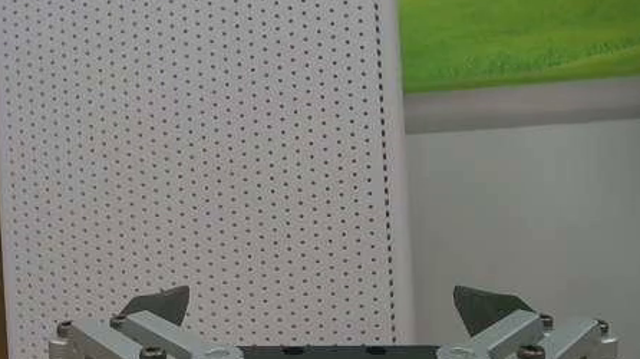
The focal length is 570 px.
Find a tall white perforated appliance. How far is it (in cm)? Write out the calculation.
Position in the image: (197, 50)
Endpoints: (0, 174), (402, 148)
Span in pixels = √((402 − 0)² + (174 − 148)²) = 403 px
Actual span ≈ 52.9 cm
Depth = focal length × actual span / span in pixels = 570 × 52.9 / 403 = 74.8 cm
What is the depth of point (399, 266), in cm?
67.8
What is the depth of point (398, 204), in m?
0.68
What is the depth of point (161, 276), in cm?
71.7
